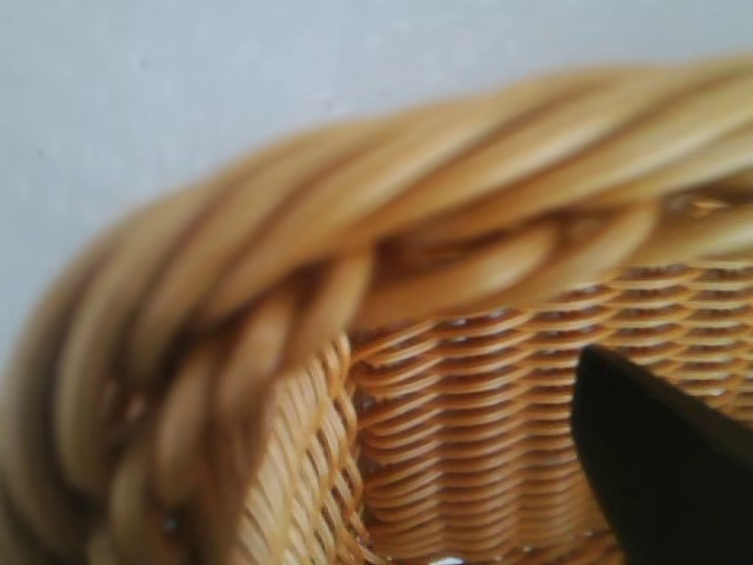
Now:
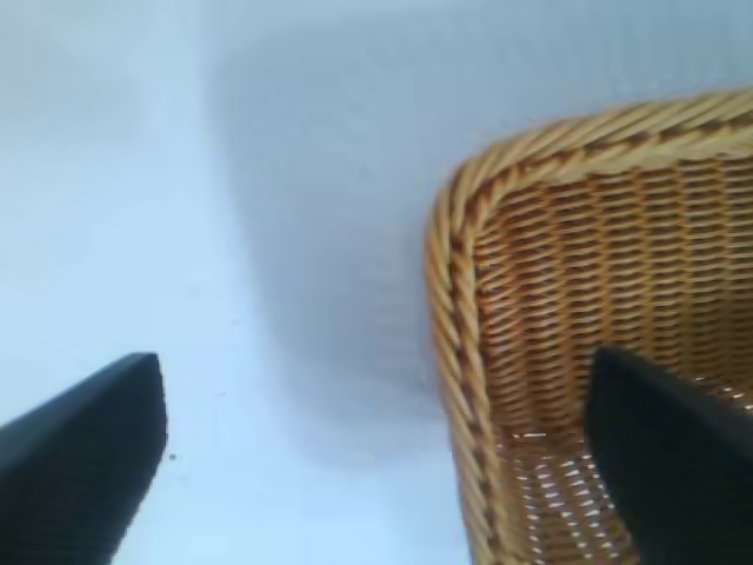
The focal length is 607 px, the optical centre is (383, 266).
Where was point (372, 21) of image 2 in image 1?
out of view
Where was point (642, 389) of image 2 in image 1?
on the gripper
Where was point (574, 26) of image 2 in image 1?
out of view
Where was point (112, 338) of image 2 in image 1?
out of view
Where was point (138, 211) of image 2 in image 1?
out of view
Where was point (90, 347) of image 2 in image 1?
out of view
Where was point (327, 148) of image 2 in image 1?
out of view
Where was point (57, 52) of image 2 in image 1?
out of view
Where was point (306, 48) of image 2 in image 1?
out of view
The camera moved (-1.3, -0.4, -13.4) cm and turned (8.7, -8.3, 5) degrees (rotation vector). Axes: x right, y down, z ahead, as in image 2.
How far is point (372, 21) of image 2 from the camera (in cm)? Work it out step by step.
In image 1: out of view, so can't triangulate
Depth by eye ≈ 23.0 cm
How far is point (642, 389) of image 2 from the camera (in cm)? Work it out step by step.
In image 1: it moves with the camera, so can't triangulate
Depth by eye ≈ 10.3 cm
